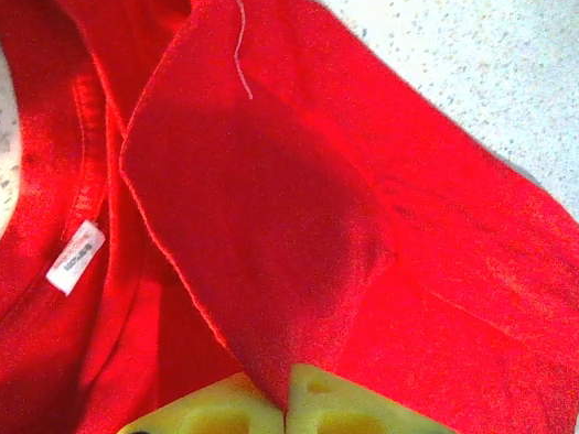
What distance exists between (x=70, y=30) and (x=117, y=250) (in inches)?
3.35

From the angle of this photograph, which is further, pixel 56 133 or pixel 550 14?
pixel 550 14

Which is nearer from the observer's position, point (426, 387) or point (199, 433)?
point (199, 433)

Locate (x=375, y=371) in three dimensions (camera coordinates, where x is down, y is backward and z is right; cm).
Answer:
(10.0, -27.4, 5.5)

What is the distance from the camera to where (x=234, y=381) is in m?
0.080

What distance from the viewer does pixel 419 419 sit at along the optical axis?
0.067m

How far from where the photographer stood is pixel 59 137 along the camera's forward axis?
0.162 metres

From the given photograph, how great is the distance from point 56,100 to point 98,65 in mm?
21

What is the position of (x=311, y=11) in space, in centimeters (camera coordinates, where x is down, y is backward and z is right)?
(-10.4, -22.1, 1.1)

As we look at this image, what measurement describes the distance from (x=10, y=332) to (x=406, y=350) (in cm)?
23.1

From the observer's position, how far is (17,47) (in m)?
0.152

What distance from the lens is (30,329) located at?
0.160 metres

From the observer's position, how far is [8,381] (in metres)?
0.158

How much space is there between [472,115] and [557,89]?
12.0 centimetres

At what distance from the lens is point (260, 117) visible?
0.210 metres

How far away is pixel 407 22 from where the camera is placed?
0.262 metres

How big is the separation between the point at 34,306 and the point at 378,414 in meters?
0.145

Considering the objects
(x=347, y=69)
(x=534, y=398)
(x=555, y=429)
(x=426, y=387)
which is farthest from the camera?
(x=555, y=429)

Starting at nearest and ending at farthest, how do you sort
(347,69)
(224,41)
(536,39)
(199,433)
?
1. (199,433)
2. (224,41)
3. (347,69)
4. (536,39)

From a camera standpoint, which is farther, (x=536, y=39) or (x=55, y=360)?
(x=536, y=39)

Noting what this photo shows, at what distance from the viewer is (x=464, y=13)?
0.290 meters

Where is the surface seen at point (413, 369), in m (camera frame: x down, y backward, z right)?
(0.106, -0.295, 0.085)

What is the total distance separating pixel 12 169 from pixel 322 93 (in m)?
0.150
